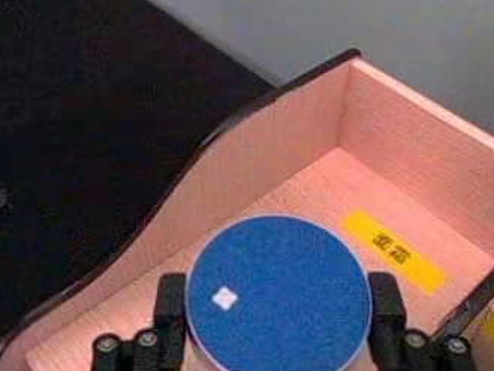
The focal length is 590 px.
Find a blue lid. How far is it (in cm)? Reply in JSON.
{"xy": [277, 289], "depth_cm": 15.4}
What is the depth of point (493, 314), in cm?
18.7
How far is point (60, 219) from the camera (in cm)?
37.1
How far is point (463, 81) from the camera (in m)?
0.342
